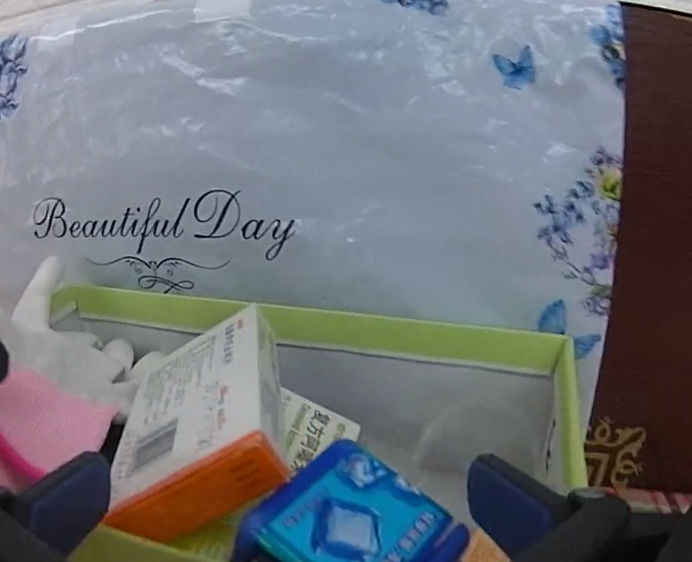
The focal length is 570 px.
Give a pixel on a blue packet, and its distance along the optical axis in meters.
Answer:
(348, 521), 0.160 meters

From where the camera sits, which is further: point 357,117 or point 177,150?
point 177,150

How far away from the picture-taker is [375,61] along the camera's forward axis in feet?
0.82

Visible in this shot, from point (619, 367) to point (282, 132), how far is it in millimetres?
201

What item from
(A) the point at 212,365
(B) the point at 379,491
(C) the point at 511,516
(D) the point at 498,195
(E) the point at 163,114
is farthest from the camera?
(E) the point at 163,114

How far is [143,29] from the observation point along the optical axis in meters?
0.27

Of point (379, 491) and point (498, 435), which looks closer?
point (379, 491)

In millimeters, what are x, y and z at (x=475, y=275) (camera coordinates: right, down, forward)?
(61, -3, 269)

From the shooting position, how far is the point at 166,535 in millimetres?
164

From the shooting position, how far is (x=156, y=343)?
310 mm

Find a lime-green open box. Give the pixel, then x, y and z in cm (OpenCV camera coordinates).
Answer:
(566, 404), at (8.5, 4.5, 20.6)

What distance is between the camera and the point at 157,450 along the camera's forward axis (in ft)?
0.61

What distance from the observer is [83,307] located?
0.32 m

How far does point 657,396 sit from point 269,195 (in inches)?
8.77

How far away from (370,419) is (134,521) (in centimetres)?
14.8

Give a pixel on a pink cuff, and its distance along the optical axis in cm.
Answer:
(52,412), 20.3 cm

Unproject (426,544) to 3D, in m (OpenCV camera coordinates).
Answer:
(0.025, 0.078, 0.160)

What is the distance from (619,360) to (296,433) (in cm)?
16.2

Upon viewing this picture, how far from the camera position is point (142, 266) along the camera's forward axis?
1.030 ft

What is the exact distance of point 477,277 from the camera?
0.27 m
